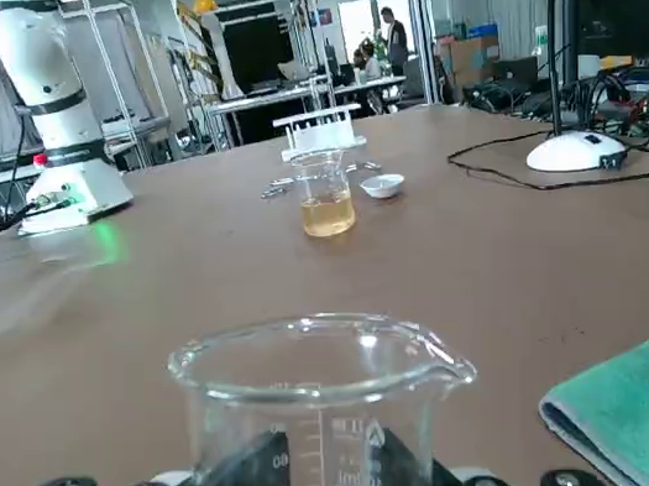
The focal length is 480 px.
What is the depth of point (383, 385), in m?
0.112
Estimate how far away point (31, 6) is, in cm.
89.9
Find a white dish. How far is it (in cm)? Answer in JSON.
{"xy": [380, 187], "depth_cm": 71.7}
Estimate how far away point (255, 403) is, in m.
0.110
